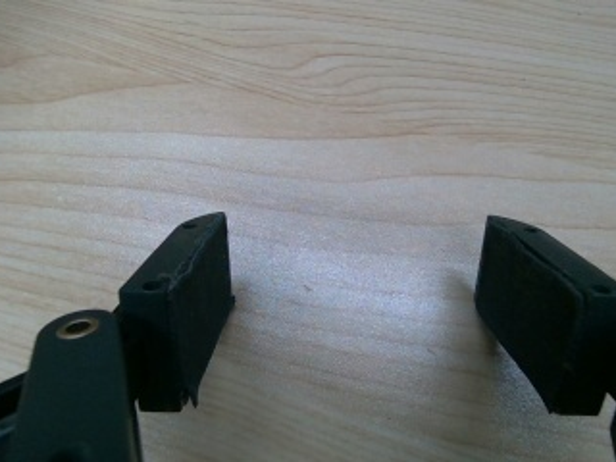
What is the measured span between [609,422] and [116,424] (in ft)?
0.317

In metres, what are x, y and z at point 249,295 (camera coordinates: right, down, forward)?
(-0.015, 0.016, 0.107)

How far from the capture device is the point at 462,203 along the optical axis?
0.389 feet

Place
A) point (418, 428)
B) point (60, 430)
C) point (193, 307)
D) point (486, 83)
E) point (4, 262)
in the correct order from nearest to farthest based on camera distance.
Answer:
point (60, 430)
point (193, 307)
point (418, 428)
point (4, 262)
point (486, 83)

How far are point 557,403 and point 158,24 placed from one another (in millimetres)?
171

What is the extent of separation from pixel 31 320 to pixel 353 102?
0.110 metres

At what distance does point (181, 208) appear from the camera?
0.392 feet

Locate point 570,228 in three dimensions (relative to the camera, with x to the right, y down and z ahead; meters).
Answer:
(0.074, -0.001, 0.114)

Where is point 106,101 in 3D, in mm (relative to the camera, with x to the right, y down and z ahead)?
(-66, -43, 140)

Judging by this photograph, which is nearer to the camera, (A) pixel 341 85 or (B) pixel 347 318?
(B) pixel 347 318

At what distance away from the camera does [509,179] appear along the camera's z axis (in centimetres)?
12.2

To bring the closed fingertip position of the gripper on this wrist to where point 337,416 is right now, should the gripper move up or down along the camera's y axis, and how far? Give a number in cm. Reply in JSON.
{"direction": "down", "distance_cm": 3.5}

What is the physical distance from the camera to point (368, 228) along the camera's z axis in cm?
11.5

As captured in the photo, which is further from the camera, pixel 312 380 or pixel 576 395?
pixel 312 380

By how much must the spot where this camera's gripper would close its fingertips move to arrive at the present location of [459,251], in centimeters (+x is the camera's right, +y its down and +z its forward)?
(2.8, -0.1, -0.1)

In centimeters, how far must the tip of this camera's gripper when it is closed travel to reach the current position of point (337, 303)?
1.4

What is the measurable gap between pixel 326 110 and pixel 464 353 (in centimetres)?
8.4

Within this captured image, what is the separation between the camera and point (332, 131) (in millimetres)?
132

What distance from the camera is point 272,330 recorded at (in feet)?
0.336

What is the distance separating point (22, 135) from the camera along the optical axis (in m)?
0.134

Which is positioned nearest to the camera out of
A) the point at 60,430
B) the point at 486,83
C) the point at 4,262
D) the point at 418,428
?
the point at 60,430

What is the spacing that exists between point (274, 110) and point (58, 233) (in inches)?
2.87

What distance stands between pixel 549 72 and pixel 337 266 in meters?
0.107

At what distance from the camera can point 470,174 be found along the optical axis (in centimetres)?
12.4

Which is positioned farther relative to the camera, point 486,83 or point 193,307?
point 486,83

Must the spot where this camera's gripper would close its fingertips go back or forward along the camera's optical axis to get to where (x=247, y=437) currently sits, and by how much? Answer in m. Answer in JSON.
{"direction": "back", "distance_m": 0.021}

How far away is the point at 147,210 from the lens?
11.9 centimetres
